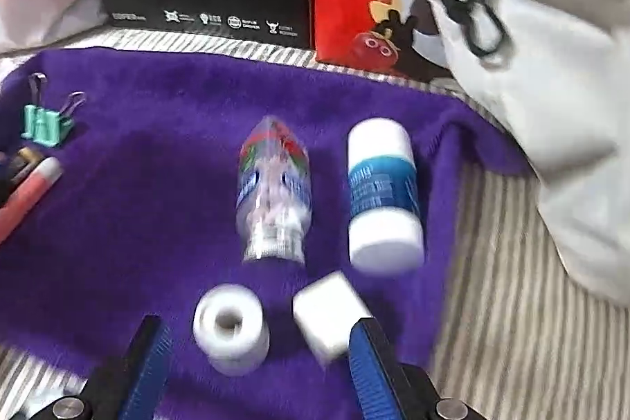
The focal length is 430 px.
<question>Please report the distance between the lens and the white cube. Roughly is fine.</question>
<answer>17 cm</answer>
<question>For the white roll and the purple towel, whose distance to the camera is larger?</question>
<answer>The purple towel</answer>
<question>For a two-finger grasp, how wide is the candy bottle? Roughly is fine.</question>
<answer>4 cm</answer>
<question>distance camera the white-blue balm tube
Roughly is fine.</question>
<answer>19 cm</answer>
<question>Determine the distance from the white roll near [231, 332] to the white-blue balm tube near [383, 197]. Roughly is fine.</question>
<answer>9 cm</answer>
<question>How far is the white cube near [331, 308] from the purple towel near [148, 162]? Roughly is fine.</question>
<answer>16 cm</answer>
